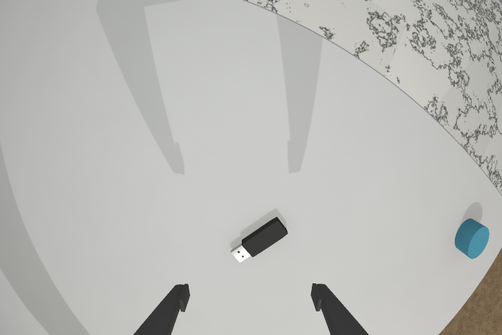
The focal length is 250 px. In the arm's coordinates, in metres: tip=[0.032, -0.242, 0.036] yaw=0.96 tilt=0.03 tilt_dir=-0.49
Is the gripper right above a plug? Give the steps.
Plug: at (259, 240)
Where the gripper would land: (249, 243)
Error right in the picture ≈ 0.008 m
Error up in the picture ≈ 0.003 m
Picture right, in the arm's axes = (cos(yaw), sin(yaw)) = (cos(0.96), sin(0.96)) = (0.574, 0.819)
Picture up, in the arm's axes = (-sin(yaw), cos(yaw)) = (-0.819, 0.574)
Move = error right × picture right + error up × picture up = 0.008 × (0.574, 0.819) + 0.003 × (-0.819, 0.574) = (0.002, 0.008) m
Goal = tip + move = (0.032, -0.242) + (0.002, 0.008) = (0.034, -0.234) m
Length of the move = √(0.002² + 0.008²) = 0.008 m
Lined up (within 0.02 m)? 0.008 < 0.02, so yes
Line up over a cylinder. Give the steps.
Cylinder: at (472, 238)
Where the gripper would land: (249, 243)
Error right in the picture ≈ 0.224 m
Error up in the picture ≈ -0.002 m
Picture right, in the arm's axes = (cos(yaw), sin(yaw)) = (cos(0.96), sin(0.96)) = (0.574, 0.819)
Picture up, in the arm's axes = (-sin(yaw), cos(yaw)) = (-0.819, 0.574)
Move = error right × picture right + error up × picture up = 0.224 × (0.574, 0.819) + (-0.002) × (-0.819, 0.574) = (0.130, 0.182) m
Goal = tip + move = (0.032, -0.242) + (0.130, 0.182) = (0.162, -0.060) m
Length of the move = √(0.130² + 0.182²) = 0.224 m
Already lined up (within 0.02 m)? 0.224 ≥ 0.02, so no
